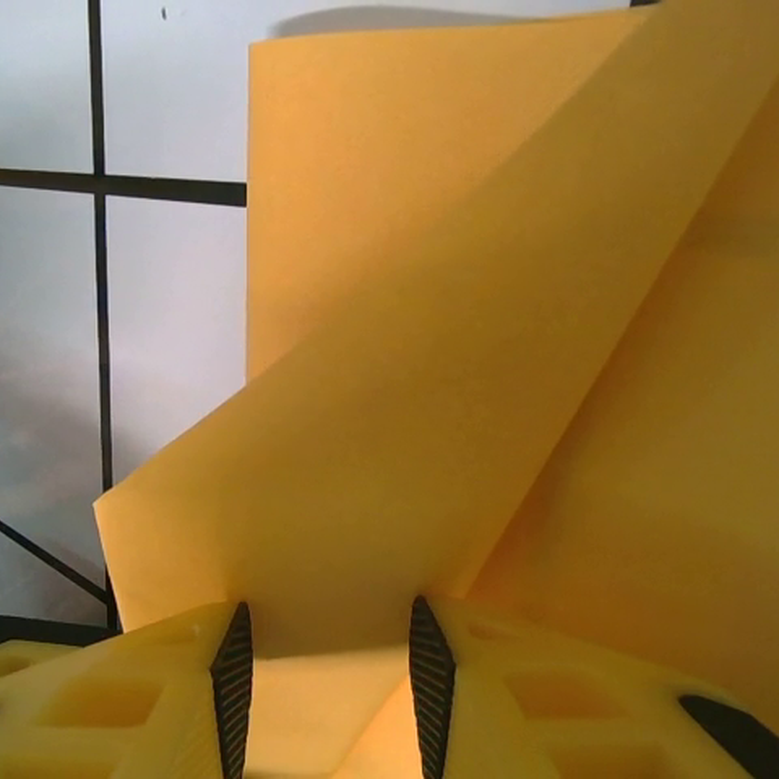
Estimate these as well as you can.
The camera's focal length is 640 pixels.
gap between jaw tips and the creased orange-yellow paper seen at column 474, row 198? Report lengths in centimeters.
=> 6.3 centimetres.
